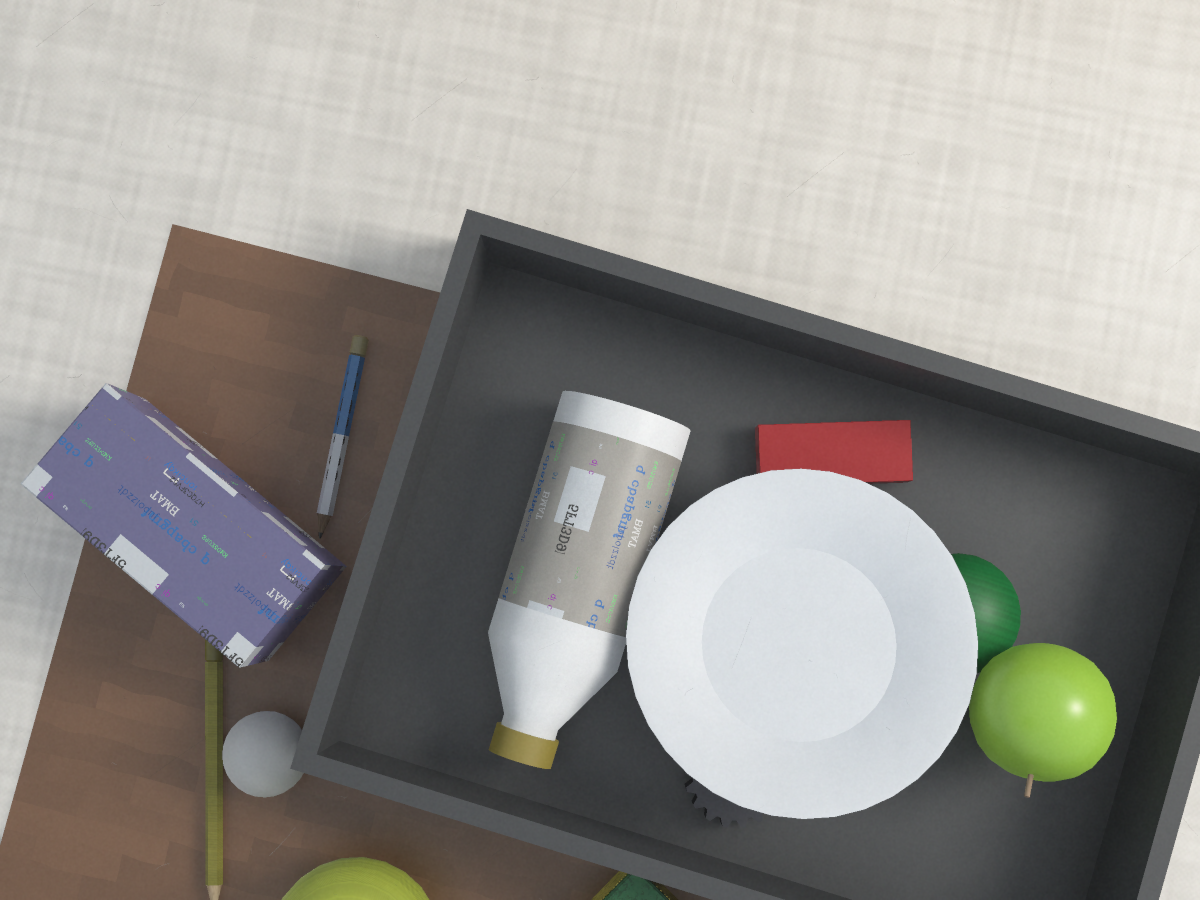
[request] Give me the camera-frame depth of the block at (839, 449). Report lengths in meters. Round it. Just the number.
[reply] 0.88
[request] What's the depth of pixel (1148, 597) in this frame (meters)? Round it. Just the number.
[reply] 0.89
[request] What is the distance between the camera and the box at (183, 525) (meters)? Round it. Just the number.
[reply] 0.82
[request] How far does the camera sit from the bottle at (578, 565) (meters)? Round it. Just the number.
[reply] 0.83
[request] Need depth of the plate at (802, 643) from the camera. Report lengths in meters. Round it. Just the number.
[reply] 0.84
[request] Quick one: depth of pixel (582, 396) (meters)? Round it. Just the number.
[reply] 0.84
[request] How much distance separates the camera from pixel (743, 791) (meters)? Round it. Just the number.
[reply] 0.81
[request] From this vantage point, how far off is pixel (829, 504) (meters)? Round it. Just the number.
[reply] 0.85
